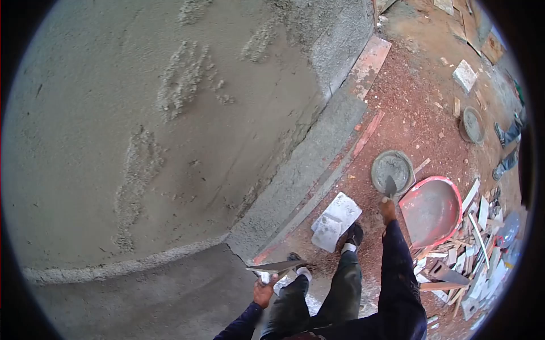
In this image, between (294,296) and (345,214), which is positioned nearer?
(294,296)

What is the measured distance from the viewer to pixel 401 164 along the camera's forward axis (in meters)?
0.773

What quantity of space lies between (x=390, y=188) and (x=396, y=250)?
44.2 centimetres

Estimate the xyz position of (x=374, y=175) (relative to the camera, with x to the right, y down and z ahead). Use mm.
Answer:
(609, 48, 844)

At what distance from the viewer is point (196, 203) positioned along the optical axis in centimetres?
74.1

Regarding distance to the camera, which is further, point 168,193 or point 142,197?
point 168,193

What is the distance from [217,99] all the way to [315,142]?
2.594 ft

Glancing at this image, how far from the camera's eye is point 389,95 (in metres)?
0.891

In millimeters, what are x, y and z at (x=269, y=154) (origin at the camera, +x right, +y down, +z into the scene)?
(19, -64, 950)

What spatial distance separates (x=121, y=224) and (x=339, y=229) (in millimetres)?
1110

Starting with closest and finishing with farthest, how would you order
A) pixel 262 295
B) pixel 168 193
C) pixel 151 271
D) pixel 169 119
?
pixel 169 119
pixel 262 295
pixel 168 193
pixel 151 271

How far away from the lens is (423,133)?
790 mm

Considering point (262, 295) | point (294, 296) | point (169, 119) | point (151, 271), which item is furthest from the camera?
point (151, 271)

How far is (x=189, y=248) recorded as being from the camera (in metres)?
1.012

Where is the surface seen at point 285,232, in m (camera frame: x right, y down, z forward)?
(0.135, 0.478, 1.194)

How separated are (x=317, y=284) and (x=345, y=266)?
2.260ft

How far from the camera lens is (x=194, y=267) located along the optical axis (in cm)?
102.3

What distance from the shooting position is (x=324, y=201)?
44.79 inches

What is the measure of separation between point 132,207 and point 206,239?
0.772 m

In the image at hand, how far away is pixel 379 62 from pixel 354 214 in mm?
1064

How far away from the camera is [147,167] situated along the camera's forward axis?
0.423 metres

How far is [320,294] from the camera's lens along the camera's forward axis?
105.7cm
